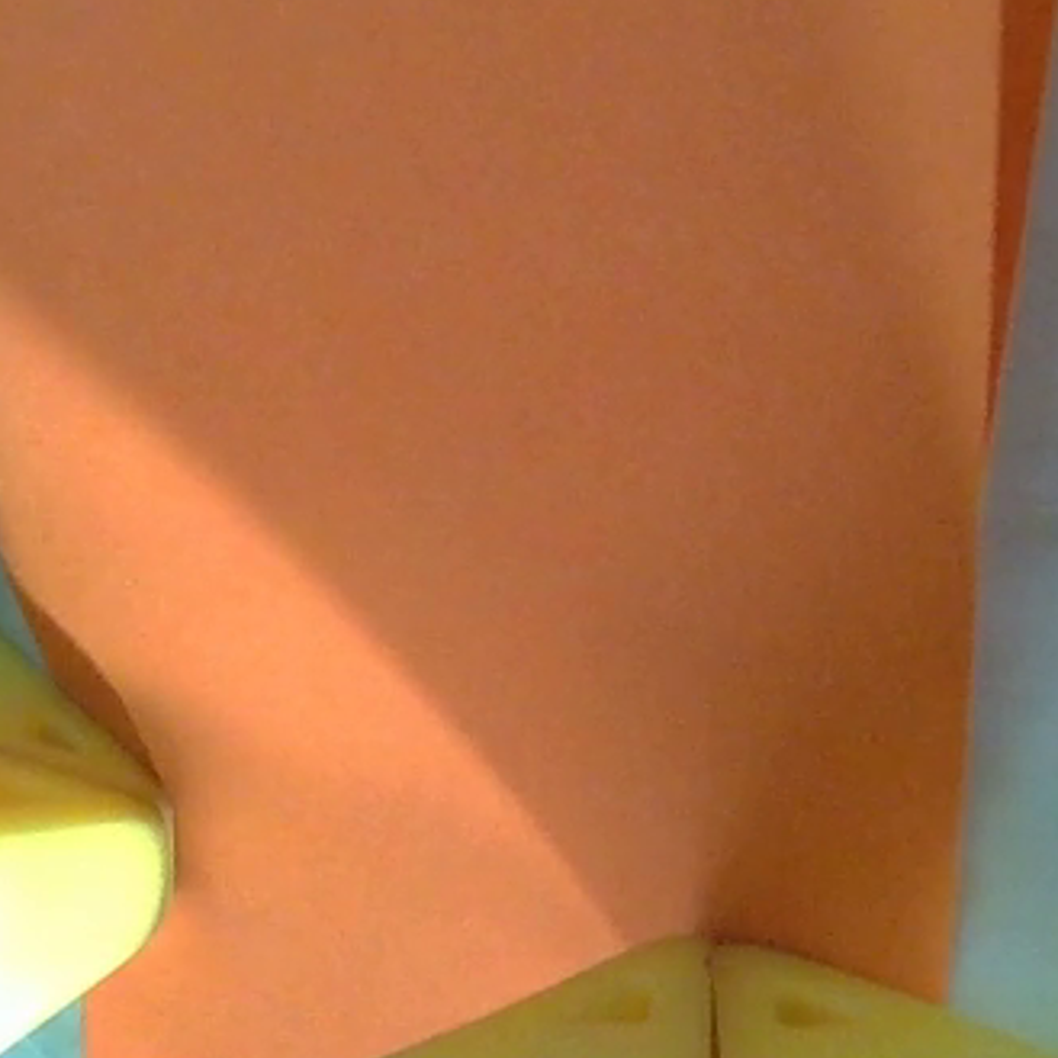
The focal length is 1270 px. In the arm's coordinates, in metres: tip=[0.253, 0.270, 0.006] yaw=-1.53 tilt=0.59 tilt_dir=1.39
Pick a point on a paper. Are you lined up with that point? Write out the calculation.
Paper: pixel (464, 291)
Spot straight below the gripper: (726, 1006)
Gap right in the image ≈ -0.019 m
Gap up in the image ≈ 0.051 m
Image right, in the arm's axes = (cos(yaw), sin(yaw)) = (cos(-1.53), sin(-1.53)) = (0.041, -0.999)
Image up, in the arm's axes = (-sin(yaw), cos(yaw)) = (0.999, 0.041)
Move = gap right × image right + gap up × image up = -0.019 × (0.041, -0.999) + 0.051 × (0.999, 0.041) = (0.050, 0.021) m
Target = tip + move = (0.253, 0.270) + (0.050, 0.021) = (0.303, 0.291) m
Distance to move = √(0.050² + 0.021²) = 0.054 m
Lined up (within 0.02 m)? 0.054 ≥ 0.02, so no
